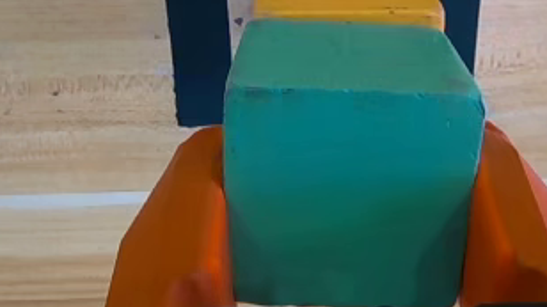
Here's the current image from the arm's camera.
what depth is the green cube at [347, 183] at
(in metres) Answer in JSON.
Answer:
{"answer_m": 0.113}
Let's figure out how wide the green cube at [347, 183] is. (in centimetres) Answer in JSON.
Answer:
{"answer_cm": 4.0}
